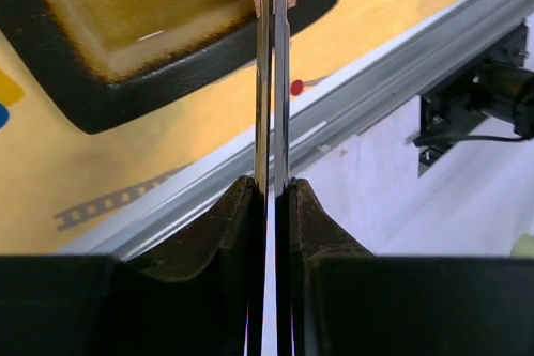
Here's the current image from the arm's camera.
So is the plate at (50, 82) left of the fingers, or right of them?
The plate at (50, 82)? left.
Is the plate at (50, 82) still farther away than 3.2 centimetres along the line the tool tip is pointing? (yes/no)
yes
